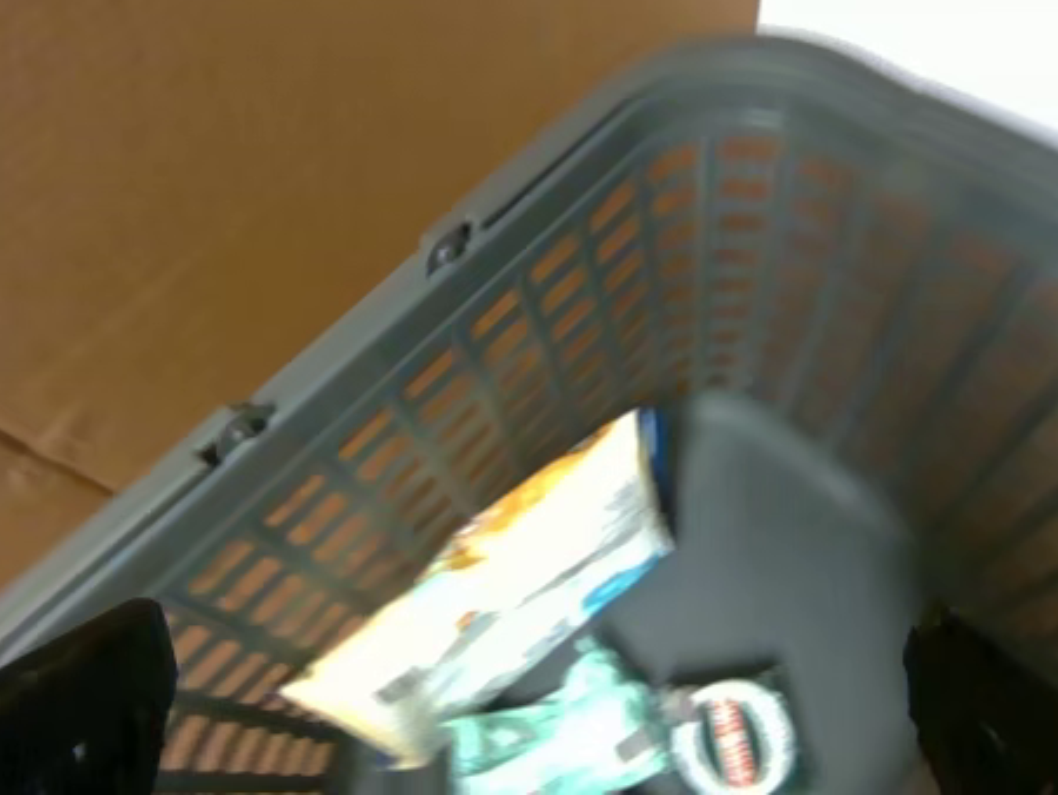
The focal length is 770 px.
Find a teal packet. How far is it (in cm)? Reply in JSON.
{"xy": [577, 744], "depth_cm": 39.7}
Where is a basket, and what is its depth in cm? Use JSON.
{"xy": [953, 323], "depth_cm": 33.7}
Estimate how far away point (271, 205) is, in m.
0.413
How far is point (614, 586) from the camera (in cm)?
43.8
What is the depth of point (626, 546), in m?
0.418
